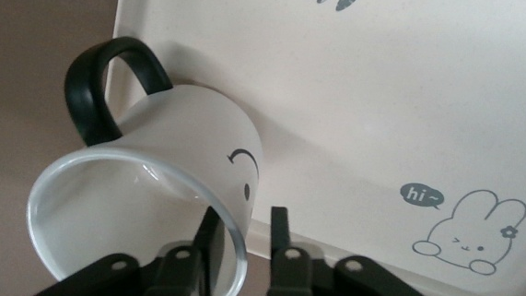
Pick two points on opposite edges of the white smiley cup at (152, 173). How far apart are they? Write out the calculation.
Real size ≈ 7.7 cm
Edges: (73, 152), (254, 200)
Size in pixels = √((254 − 73)² + (200 − 152)²) = 187 px
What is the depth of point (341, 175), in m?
0.223
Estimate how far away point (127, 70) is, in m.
0.211
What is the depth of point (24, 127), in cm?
24.0
